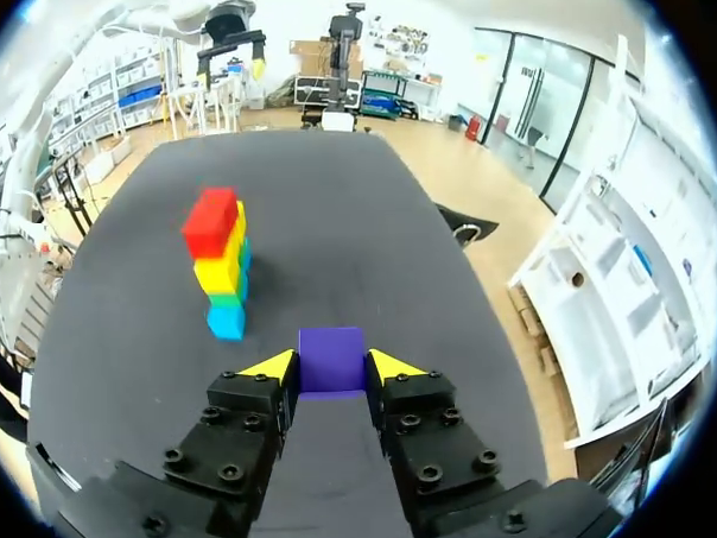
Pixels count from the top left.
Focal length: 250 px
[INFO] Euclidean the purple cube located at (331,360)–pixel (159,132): 4.14 m
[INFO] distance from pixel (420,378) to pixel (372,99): 4.05 m
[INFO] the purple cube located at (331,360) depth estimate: 0.11 m
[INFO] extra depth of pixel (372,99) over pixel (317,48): 0.80 m
